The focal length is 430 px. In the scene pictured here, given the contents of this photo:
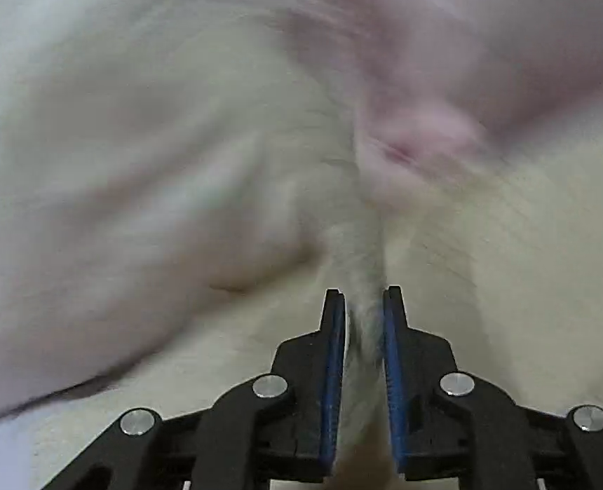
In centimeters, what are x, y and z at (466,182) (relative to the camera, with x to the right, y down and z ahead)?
(11.1, -4.1, 27.4)

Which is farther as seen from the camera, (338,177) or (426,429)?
(338,177)

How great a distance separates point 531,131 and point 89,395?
1.266 ft

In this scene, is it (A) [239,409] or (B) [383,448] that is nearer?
(A) [239,409]

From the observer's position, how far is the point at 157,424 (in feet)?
0.231

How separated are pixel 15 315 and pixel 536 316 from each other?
1.025 feet

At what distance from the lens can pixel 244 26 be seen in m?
0.232

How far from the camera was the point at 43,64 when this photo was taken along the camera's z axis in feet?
0.679

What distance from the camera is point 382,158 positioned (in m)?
0.286

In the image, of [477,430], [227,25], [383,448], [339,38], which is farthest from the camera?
[339,38]

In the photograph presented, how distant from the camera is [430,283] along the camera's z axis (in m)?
0.232

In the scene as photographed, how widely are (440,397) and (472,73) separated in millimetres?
258

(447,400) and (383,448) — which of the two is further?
(383,448)

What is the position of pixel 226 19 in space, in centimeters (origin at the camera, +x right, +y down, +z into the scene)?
(-4.8, -13.0, 22.7)

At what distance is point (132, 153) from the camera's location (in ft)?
0.763

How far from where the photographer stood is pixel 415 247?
25.7 cm

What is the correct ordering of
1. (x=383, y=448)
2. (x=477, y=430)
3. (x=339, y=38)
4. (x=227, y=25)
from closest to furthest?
(x=477, y=430) → (x=383, y=448) → (x=227, y=25) → (x=339, y=38)

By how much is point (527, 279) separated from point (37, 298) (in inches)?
11.52

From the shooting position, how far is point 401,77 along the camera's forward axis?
295 millimetres

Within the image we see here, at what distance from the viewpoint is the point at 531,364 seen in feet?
0.564

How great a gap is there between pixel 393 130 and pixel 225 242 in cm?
13.9

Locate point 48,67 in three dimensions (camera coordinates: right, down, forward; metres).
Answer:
(-0.154, -0.097, 0.208)

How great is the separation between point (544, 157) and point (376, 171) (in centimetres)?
12.0
